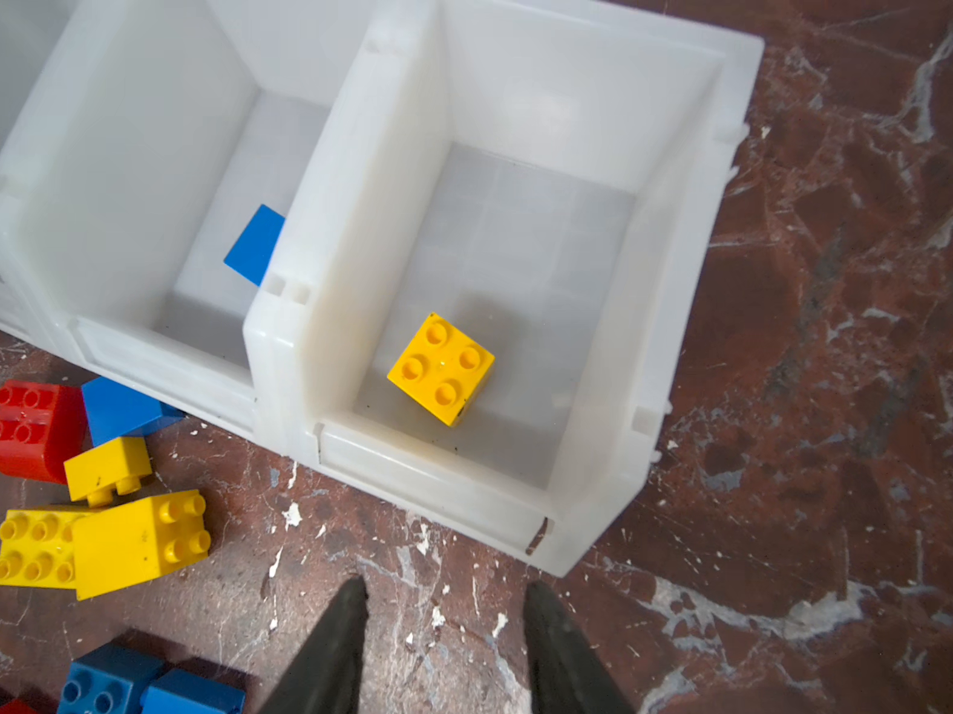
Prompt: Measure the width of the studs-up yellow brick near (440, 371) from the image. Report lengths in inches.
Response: I'd put it at 1.3 inches.

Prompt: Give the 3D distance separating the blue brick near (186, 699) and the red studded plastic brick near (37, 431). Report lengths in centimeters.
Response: Roughly 14.0 centimeters.

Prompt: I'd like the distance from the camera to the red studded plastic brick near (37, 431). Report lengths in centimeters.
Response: The depth is 20.2 centimeters.

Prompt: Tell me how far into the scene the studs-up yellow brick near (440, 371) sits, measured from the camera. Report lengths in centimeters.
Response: Looks like 16.3 centimeters.

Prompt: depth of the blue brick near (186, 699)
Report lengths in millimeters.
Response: 179 millimeters.

